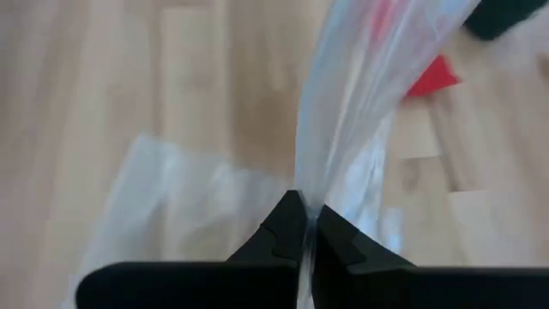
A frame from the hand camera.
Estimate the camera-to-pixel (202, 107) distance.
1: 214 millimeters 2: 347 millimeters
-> 1
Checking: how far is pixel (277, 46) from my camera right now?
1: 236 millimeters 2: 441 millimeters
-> 1
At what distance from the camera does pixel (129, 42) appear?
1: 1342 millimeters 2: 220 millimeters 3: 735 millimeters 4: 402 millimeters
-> 2
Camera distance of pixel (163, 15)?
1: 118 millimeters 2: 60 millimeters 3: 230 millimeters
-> 3
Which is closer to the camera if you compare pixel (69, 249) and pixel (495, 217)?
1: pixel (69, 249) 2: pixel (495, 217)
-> 1
